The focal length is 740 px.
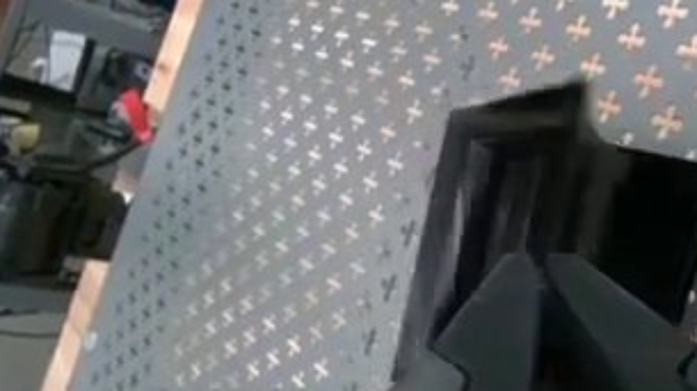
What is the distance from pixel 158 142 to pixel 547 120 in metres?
0.227

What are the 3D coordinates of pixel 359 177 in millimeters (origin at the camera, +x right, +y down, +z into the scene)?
(4, -6, 227)

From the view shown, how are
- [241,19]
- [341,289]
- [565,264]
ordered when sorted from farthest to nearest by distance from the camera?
[241,19]
[341,289]
[565,264]

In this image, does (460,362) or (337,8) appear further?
(337,8)

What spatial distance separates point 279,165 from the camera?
0.262 meters

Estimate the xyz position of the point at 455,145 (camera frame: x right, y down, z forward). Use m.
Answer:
(0.024, -0.011, 0.161)

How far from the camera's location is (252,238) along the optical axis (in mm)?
266

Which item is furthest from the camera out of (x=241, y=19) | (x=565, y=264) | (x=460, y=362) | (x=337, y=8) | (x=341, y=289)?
(x=241, y=19)

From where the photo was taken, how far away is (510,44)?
18.7cm

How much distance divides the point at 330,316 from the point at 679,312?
118 mm

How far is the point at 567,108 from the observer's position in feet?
0.464

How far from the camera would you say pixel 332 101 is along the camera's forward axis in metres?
0.246

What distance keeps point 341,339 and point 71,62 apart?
300.2 cm

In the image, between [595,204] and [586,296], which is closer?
[586,296]

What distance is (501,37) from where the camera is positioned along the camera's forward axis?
0.623 feet

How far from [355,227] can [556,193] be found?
9.1 cm

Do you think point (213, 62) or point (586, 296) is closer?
point (586, 296)

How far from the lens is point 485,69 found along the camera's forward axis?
19.2 centimetres

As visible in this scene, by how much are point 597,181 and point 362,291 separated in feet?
0.303

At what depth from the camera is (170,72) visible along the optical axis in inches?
28.32

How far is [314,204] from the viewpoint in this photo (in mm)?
242

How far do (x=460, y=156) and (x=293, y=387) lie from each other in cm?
10.5

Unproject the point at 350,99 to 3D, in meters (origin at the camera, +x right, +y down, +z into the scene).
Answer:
(0.002, -0.030, 0.238)
